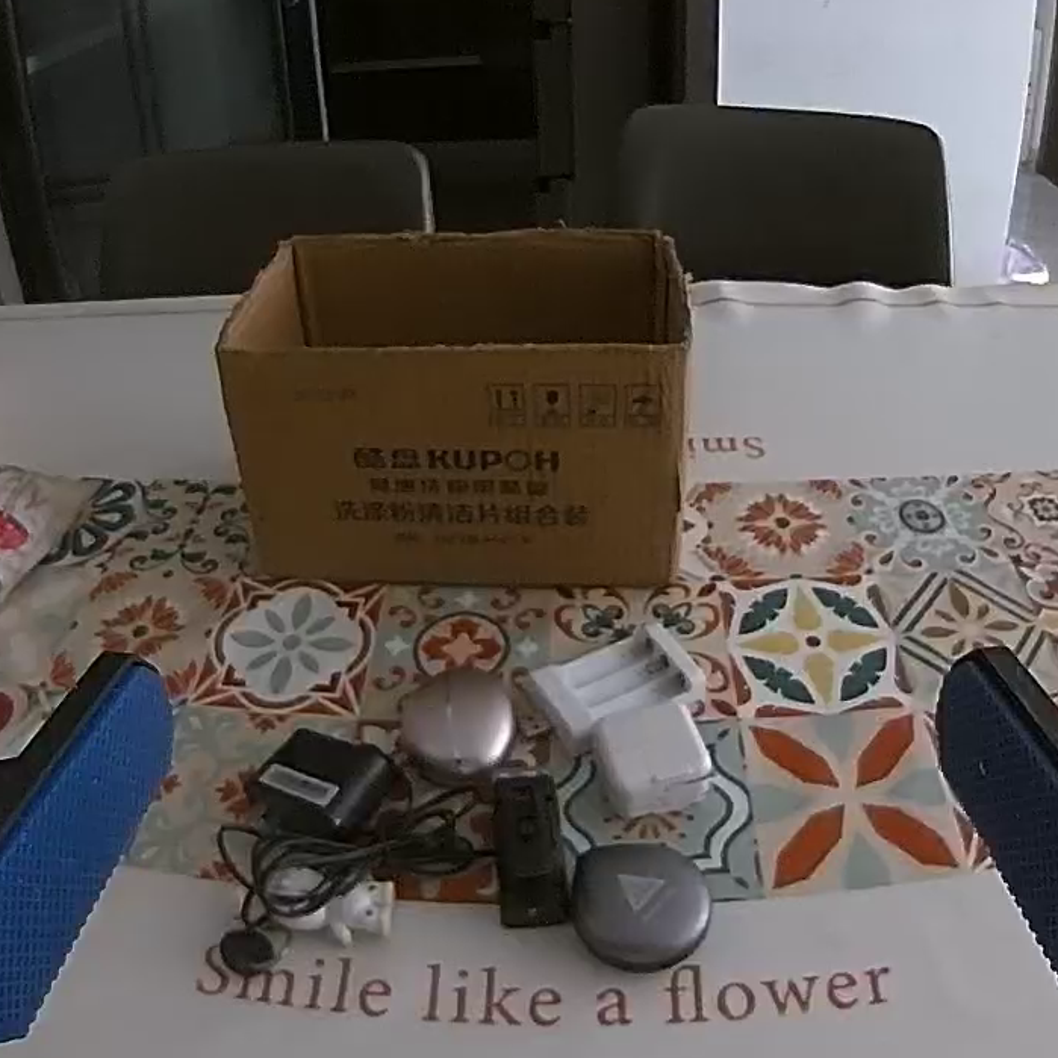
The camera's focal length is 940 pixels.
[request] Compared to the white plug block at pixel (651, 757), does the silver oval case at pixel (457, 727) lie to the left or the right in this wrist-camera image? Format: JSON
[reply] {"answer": "left"}
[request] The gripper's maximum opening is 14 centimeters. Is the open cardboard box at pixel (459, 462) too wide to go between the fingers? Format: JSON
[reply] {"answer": true}
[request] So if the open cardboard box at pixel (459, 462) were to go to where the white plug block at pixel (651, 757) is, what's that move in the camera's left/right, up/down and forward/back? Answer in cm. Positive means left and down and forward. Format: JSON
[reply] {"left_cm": -8.9, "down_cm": 12.0, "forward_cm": -9.4}
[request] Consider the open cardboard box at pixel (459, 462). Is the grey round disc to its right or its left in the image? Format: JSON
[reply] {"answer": "right"}
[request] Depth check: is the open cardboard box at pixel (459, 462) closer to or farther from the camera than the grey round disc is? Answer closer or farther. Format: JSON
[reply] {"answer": "farther"}
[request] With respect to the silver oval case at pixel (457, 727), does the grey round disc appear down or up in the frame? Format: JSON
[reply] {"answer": "down"}
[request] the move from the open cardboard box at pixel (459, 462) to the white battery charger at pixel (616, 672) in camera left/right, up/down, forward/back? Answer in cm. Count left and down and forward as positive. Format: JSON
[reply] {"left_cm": -7.8, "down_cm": 10.2, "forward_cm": -2.7}
